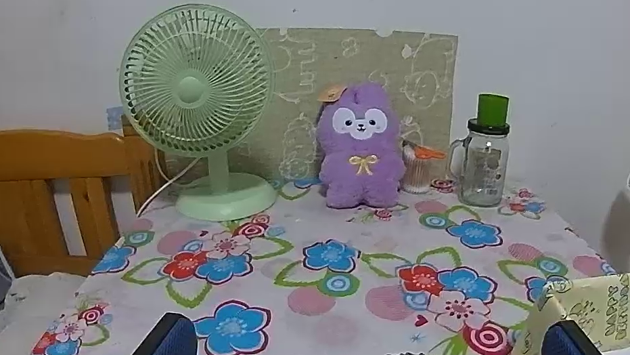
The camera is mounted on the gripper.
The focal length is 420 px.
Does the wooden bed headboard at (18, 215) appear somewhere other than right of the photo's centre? Yes
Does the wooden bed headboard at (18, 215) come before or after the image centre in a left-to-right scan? Before
